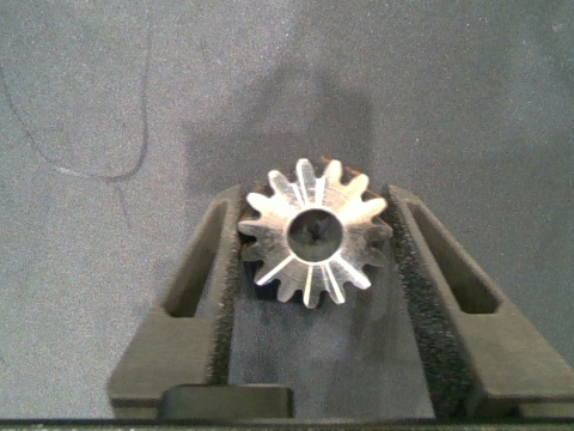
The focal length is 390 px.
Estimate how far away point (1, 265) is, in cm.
13.4
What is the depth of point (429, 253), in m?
0.090
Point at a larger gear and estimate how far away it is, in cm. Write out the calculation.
Location: (318, 228)
Endpoints: (306, 160), (323, 290)
Size in the image = sqrt((323 - 306)^2 + (290 - 160)^2) = 131 px
Actual size: about 3.6 cm
Distance from the camera = focal length * actual size / size in the image = 390 * 3.6 / 131 = 10.7 cm
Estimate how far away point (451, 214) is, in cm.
12.9
